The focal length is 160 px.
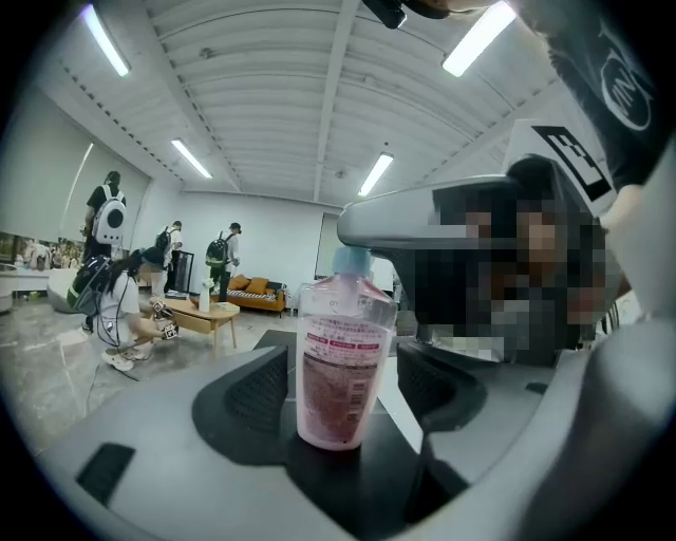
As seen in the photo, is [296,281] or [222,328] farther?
[296,281]

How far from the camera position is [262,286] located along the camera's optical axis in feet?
10.62

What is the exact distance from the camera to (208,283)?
1.19 meters

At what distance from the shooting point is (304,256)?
3.82m

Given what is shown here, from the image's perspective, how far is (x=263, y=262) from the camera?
3.57 metres

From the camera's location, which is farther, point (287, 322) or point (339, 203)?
point (339, 203)

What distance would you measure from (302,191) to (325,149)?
1567 mm

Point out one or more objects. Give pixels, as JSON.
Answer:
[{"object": "bottle", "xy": [338, 365]}]

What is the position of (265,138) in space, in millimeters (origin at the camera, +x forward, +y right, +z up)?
(1974, -1145, 2065)

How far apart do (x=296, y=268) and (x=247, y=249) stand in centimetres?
125.2

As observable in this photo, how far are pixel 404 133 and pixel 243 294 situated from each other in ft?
12.51

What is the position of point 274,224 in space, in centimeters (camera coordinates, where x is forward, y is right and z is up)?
(365.2, -156.1, 111.2)

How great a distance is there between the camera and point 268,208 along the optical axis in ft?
11.89

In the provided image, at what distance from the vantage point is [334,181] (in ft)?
10.13

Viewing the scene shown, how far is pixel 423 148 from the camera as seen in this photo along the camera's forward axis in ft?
6.13

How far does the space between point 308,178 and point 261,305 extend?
2762 mm

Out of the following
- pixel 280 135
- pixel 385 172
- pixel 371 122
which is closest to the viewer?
pixel 371 122

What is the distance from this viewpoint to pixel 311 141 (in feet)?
6.68
